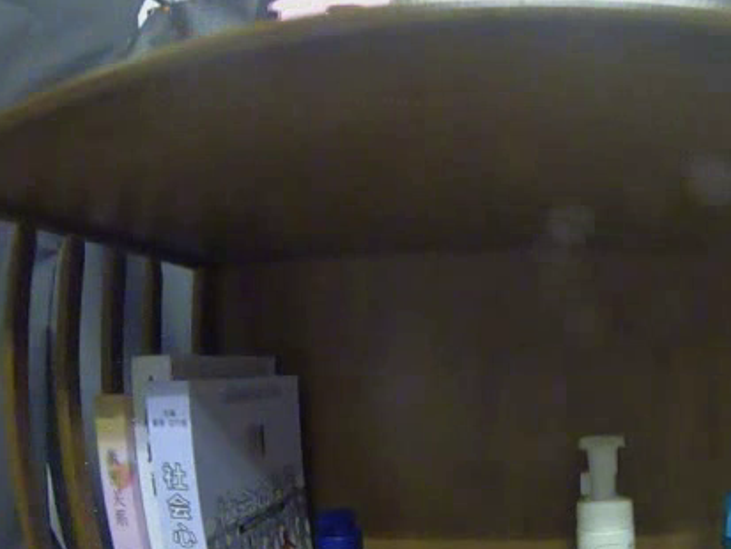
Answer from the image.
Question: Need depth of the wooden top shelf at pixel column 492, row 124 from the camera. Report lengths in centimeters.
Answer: Maybe 25.9 cm.

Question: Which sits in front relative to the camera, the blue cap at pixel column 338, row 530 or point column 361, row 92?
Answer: Point column 361, row 92 is closest.

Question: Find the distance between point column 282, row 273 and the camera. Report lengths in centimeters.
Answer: About 53.9 cm from the camera.

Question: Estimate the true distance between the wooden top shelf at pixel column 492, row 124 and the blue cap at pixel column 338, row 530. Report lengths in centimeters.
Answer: I'd say 30.5 cm.

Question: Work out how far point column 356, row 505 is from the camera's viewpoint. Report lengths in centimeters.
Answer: Looks like 47.4 cm.

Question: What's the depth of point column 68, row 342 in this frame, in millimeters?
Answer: 351 mm from the camera.

